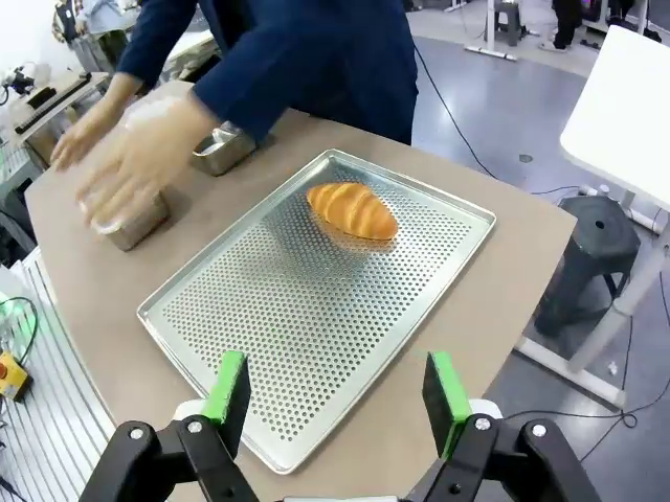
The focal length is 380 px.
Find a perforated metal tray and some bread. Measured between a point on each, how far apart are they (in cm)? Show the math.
Perforated metal tray: pixel (319, 302), depth ≈ 44.6 cm
Bread: pixel (350, 206), depth ≈ 47.7 cm
Offset across the image ≈ 12.4 cm
Depth offset = 47.7 − 44.6 = 3.1 cm
Distance = √(offset across the image² + depth offset²) = √(12.4² + 3.1²) = 12.8 cm
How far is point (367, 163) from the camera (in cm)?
58.0
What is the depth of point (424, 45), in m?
3.056
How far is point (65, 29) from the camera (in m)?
2.421
